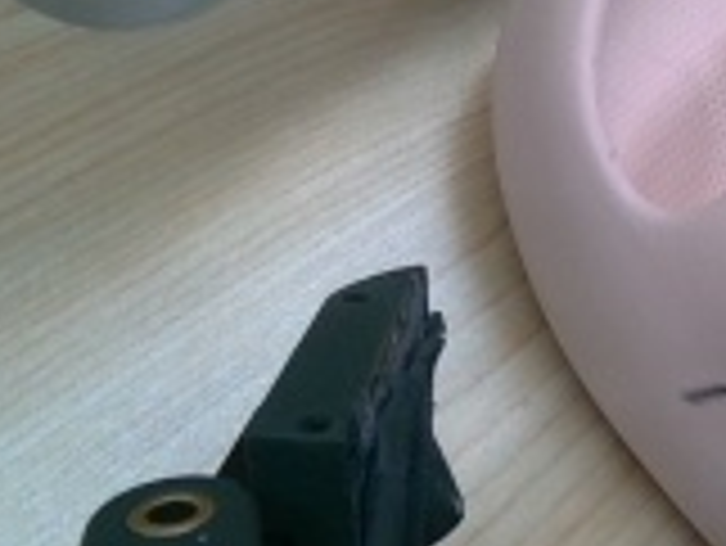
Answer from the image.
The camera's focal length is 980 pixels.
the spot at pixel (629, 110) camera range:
6.7 inches
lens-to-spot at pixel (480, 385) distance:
6.7 inches
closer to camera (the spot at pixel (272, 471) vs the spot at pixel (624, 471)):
the spot at pixel (272, 471)
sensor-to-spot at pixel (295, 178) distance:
7.2 inches
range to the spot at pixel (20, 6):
7.5 inches
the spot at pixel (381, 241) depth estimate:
7.1 inches
